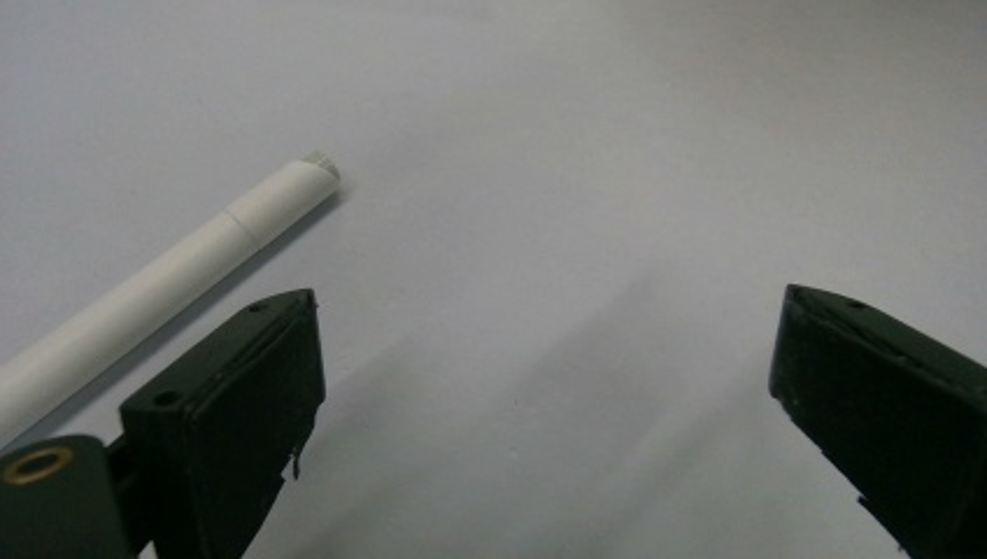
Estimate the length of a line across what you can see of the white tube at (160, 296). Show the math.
True span ≈ 1.2 cm
Edge pixels: (141, 271), (173, 313)
Span in the image = √((173 - 141)² + (313 - 271)²) = 53 px
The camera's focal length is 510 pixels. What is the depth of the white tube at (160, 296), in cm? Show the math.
Depth = focal length · true span / span in the image = 510 · 1.2 / 53 = 11.5 cm
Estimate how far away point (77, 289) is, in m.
0.122
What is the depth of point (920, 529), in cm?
6.4
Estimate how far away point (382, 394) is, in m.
0.116
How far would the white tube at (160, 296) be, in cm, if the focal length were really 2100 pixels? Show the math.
Depth = focal length · true span / span in the image = 2100 · 1.2 / 53 = 47.5 cm
